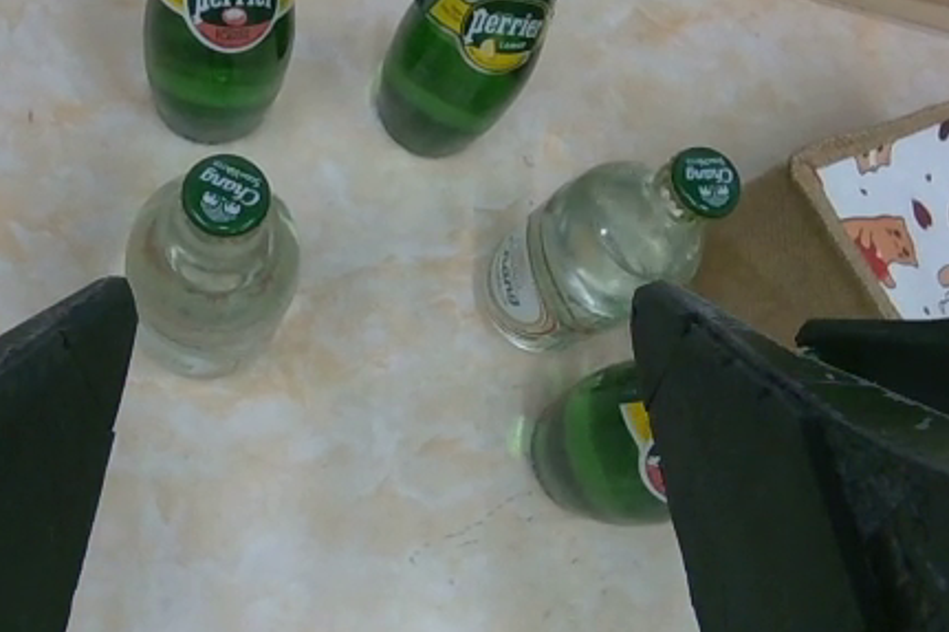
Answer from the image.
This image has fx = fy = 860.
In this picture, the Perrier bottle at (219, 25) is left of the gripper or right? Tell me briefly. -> The Perrier bottle at (219, 25) lies to the gripper's left.
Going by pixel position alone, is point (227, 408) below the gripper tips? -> Yes.
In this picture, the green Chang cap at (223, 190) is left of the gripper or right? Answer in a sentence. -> The green Chang cap at (223, 190) lies to the gripper's left.
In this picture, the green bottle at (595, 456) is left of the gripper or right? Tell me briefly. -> The green bottle at (595, 456) lies to the gripper's right.
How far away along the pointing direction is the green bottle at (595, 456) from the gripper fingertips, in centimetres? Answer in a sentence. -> The approach depth from the fingertips to the green bottle at (595, 456) is about 5.9 centimetres.
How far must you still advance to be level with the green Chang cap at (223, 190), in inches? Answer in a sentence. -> Ignoring sideways offset, the green Chang cap at (223, 190) is ahead of the fingertips along the gripper's axis by 3.3 inches.
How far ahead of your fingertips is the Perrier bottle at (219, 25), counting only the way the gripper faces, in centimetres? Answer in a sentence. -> Projected onto the approach axis, the distance from the fingertips to the Perrier bottle at (219, 25) comes to 19.0 centimetres.
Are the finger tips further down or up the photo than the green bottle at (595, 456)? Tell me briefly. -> In the photo, the finger tips appear further up.
